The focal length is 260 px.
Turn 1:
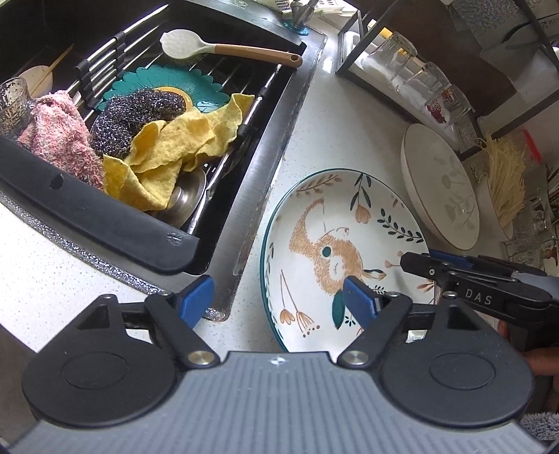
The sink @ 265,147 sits 9.2 inches from the camera.
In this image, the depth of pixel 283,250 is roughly 7.6 inches.
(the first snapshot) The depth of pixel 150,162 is 9.3 inches.
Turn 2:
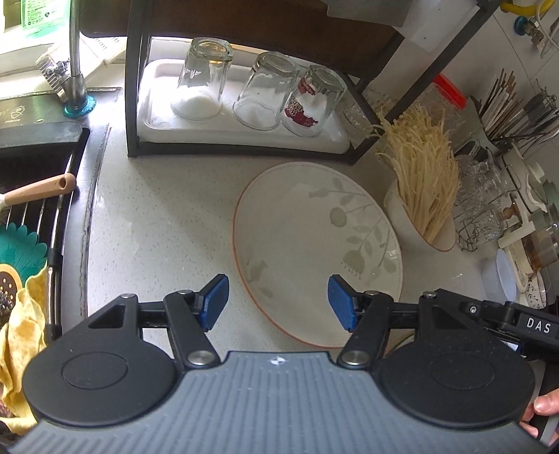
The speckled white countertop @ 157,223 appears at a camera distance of 8.4 inches.
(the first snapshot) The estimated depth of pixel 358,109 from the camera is 12.5 inches.
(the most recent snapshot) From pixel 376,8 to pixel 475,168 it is 13.6 inches.
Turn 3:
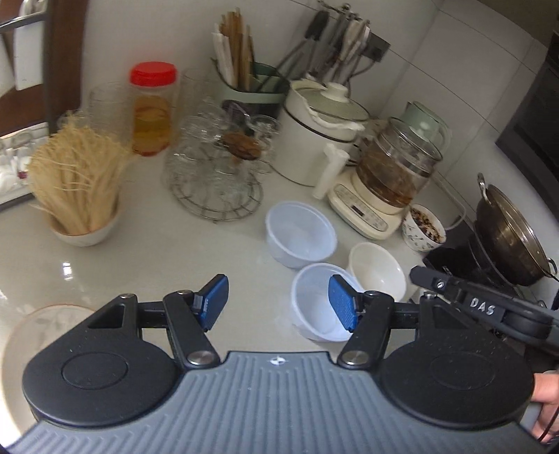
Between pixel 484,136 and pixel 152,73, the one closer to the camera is pixel 152,73.
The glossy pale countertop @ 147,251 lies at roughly 13.2 inches from the camera.
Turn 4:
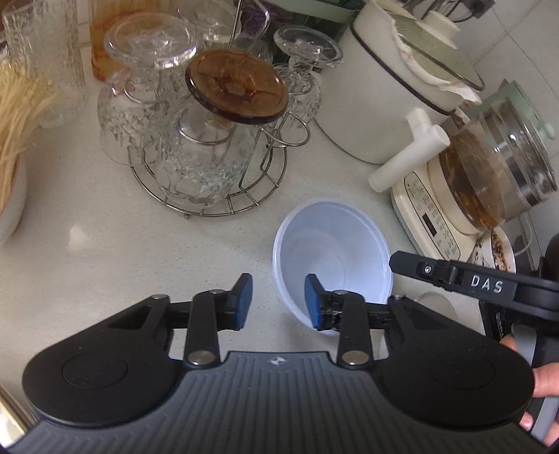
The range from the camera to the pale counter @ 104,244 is 7.3 inches.
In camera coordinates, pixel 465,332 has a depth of 2.4 inches.
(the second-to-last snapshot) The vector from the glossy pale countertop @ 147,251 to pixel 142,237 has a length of 1.1 inches.
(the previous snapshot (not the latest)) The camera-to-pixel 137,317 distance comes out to 3.1 inches.
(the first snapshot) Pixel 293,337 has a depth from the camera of 6.7 inches.
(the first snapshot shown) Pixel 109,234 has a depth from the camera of 6.0 inches.
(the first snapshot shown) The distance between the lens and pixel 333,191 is 8.9 inches.
